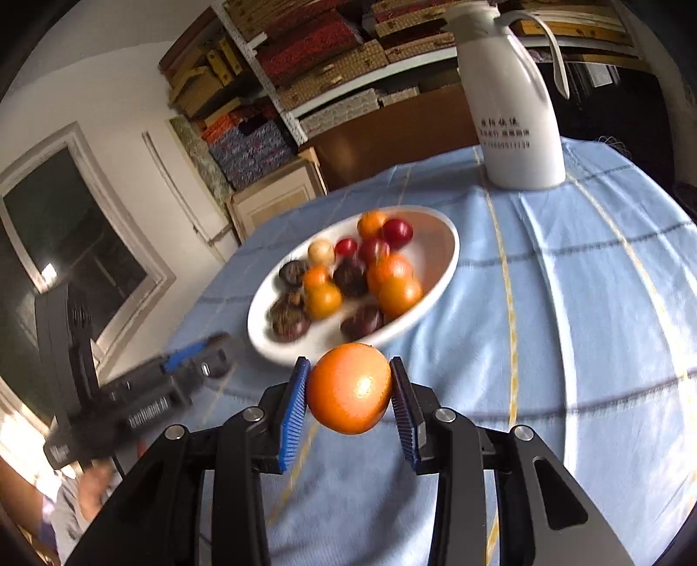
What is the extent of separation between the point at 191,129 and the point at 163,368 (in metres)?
1.73

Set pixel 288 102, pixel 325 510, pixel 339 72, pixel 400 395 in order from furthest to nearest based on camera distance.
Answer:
pixel 288 102, pixel 339 72, pixel 325 510, pixel 400 395

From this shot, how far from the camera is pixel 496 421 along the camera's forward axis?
14.3cm

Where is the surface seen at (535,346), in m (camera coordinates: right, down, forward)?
(0.138, 0.037, 0.164)

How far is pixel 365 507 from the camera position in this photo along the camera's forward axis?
0.448 feet

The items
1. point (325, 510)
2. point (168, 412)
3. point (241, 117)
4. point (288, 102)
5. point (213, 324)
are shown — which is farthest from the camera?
point (241, 117)

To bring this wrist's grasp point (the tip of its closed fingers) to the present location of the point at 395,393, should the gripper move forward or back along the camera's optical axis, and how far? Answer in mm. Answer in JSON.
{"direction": "back", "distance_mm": 27}

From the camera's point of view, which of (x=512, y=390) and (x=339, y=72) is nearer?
(x=512, y=390)

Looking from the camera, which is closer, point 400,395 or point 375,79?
point 400,395

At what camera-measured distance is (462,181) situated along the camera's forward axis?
40.7 cm

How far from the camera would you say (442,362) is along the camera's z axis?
0.20 metres

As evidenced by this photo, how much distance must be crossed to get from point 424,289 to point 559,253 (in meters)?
0.15

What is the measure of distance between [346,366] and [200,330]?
0.44 meters

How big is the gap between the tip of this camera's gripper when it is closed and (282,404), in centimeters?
5.2

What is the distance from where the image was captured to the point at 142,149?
974mm

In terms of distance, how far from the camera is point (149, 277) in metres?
1.14

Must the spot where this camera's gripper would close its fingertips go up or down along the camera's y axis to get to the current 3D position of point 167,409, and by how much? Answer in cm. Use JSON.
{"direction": "down", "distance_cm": 2.5}

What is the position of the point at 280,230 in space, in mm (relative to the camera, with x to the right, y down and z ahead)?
(-173, -165, 637)

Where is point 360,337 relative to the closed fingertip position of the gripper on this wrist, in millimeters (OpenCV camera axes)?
(7, -3, 89)

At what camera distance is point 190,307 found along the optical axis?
1.26 meters

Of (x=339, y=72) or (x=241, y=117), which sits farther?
(x=241, y=117)

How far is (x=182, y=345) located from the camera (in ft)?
1.41

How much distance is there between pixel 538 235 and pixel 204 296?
0.64 meters

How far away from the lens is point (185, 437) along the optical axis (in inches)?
2.40

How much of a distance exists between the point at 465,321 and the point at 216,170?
68.15 inches

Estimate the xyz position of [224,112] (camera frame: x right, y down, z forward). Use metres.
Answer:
(-0.751, -1.098, 1.193)

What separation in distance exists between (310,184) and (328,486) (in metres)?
1.27
